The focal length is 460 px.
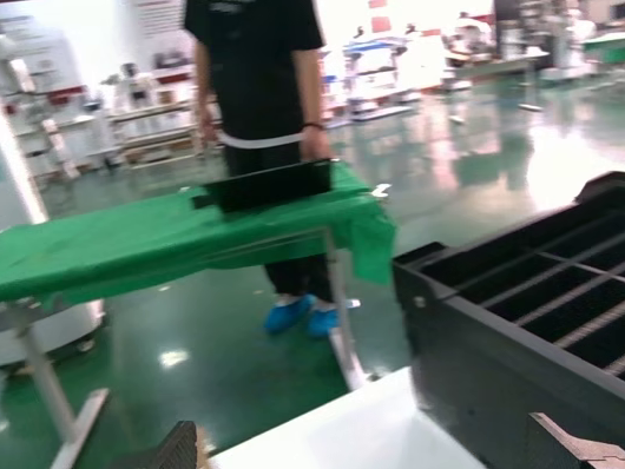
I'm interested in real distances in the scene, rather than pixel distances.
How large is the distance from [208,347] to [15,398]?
33.62 inches

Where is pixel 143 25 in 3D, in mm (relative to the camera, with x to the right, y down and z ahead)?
(-2147, -2658, 5865)

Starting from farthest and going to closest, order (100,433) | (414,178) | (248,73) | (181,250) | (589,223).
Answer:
(414,178) > (100,433) > (248,73) > (181,250) > (589,223)

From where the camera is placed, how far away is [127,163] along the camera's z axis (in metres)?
6.095

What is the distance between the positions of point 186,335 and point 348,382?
954 mm

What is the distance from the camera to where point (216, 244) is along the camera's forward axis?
114.1 centimetres

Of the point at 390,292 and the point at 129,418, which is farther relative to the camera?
the point at 390,292

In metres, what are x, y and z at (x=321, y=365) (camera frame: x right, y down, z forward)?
(0.035, 0.517, 1.823)

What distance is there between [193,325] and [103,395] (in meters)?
0.541

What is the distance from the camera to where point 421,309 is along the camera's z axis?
1.337 feet

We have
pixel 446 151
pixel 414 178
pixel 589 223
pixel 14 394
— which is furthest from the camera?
pixel 446 151

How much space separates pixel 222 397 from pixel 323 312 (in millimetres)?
548

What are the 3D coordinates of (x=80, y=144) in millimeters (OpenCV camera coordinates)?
(-3008, -1173, 6040)

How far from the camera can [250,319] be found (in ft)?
7.402

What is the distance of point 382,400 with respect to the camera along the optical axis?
1.650 ft

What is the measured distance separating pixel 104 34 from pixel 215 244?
18.990ft

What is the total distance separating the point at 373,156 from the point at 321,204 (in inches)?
149.75

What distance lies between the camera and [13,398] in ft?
6.695

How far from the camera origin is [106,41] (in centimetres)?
580.9

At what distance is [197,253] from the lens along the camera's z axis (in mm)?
1138

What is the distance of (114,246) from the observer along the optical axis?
1.199 m

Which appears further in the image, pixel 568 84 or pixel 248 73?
pixel 568 84

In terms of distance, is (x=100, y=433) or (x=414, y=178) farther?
(x=414, y=178)
